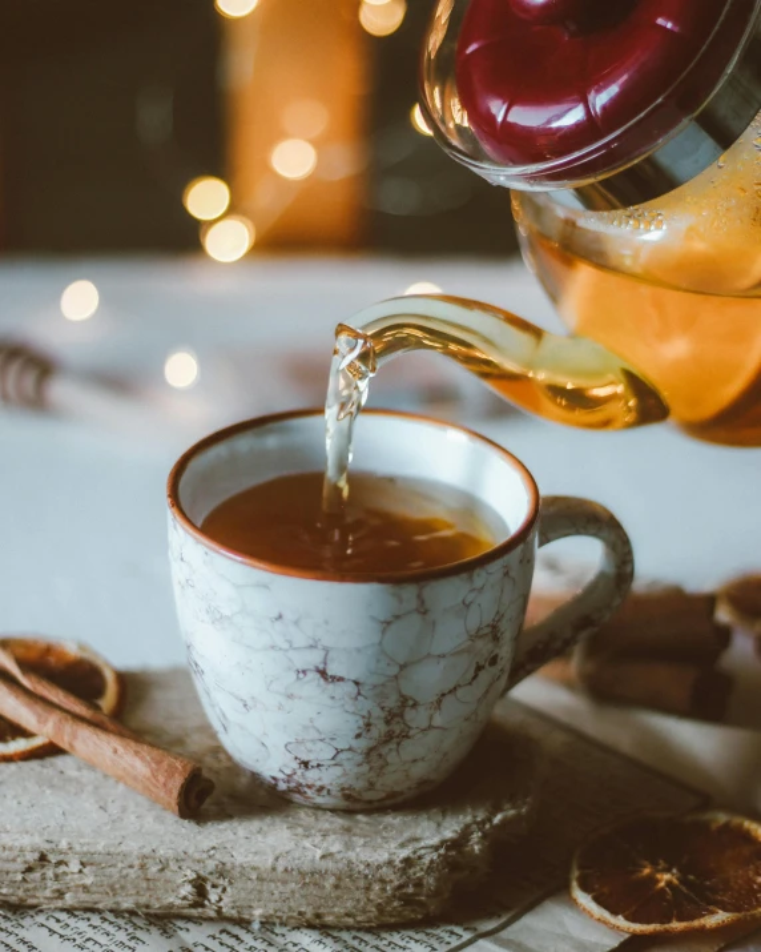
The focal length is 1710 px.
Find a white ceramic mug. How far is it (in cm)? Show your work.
Location: (371, 635)
Endpoints: (188, 655), (631, 551)
Size in the image = sqrt((631 - 188)^2 + (655 - 551)^2) = 455 px
Actual size: about 10.6 cm
Distance from the camera = focal length * actual size / size in the image = 1710 * 10.6 / 455 = 39.8 cm
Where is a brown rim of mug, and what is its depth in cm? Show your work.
Location: (350, 577)
Endpoints: (166, 489), (534, 521)
Size in the image = sqrt((534 - 166)^2 + (521 - 489)^2) = 369 px
Actual size: about 8.5 cm
Distance from the camera = focal length * actual size / size in the image = 1710 * 8.5 / 369 = 39.4 cm
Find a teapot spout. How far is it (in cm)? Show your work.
Location: (512, 358)
Endpoints: (358, 313), (667, 409)
Size in the image = sqrt((667 - 358)^2 + (409 - 313)^2) = 324 px
Actual size: about 8.3 cm
Distance from the camera = focal length * actual size / size in the image = 1710 * 8.3 / 324 = 43.8 cm
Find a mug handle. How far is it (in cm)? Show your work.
Location: (592, 593)
Endpoints: (508, 690), (603, 506)
Size in the image = sqrt((603 - 508)^2 + (690 - 506)^2) = 207 px
Actual size: about 5.2 cm
Distance from the camera = focal length * actual size / size in the image = 1710 * 5.2 / 207 = 43.0 cm
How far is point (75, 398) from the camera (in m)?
0.631
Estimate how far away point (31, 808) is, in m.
0.410
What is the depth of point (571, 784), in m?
0.448
